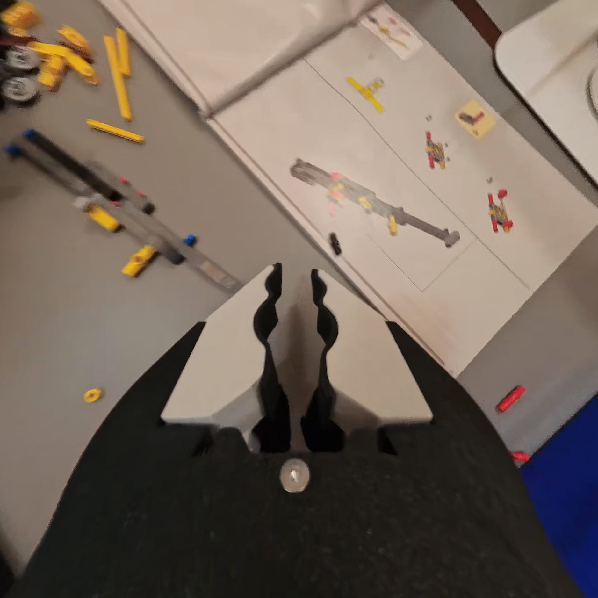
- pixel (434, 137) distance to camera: 20.6 cm
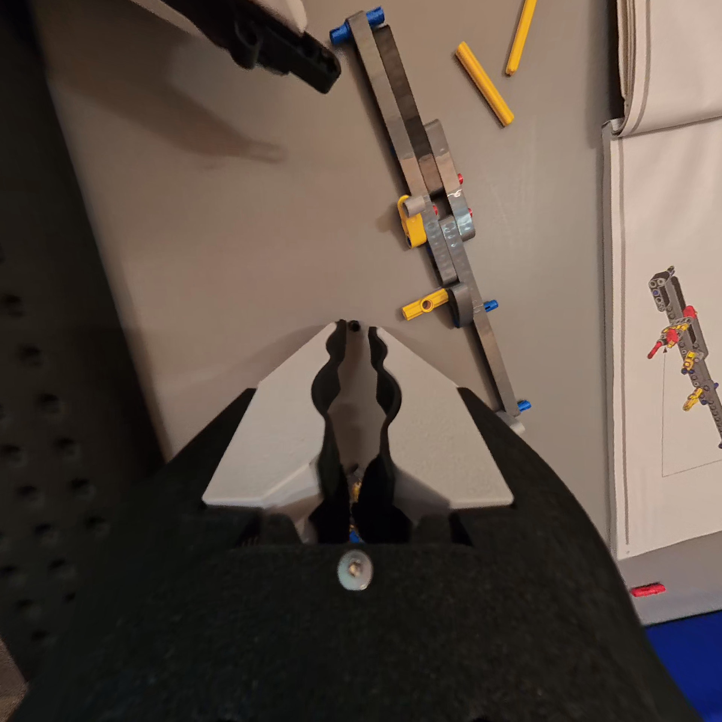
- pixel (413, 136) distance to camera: 13.8 cm
